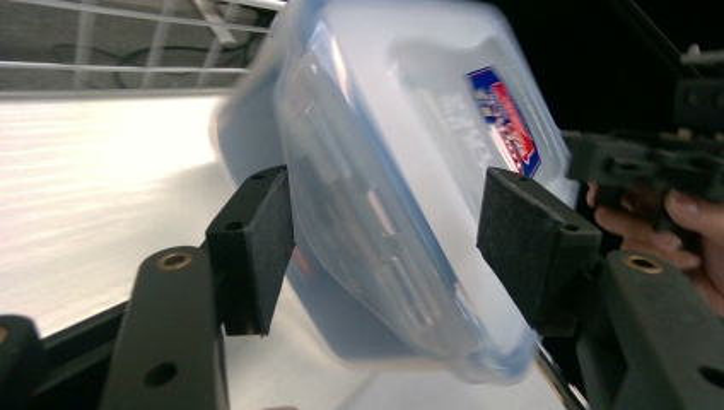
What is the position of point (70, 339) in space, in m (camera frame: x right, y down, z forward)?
(-0.053, 0.024, 0.066)

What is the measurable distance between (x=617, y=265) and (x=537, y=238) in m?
0.02

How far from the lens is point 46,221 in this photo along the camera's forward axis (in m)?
0.29

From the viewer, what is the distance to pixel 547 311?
86 mm

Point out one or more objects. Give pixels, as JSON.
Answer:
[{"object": "blurred box", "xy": [402, 127]}]

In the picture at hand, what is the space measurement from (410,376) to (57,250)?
0.35m

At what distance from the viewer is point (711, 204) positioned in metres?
0.21

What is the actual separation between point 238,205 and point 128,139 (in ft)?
1.11

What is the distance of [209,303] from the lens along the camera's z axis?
6.3 centimetres

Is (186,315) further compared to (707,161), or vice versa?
(707,161)

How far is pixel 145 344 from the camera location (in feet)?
0.18

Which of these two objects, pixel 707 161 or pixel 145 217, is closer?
pixel 707 161

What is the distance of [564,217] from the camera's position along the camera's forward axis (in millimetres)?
82

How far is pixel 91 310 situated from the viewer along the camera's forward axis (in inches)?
10.59

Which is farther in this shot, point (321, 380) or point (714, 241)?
point (321, 380)

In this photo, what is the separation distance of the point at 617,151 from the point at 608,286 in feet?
0.57

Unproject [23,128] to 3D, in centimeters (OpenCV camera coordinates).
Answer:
(-28.4, -6.4, 30.8)

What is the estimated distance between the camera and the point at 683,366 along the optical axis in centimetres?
5.1
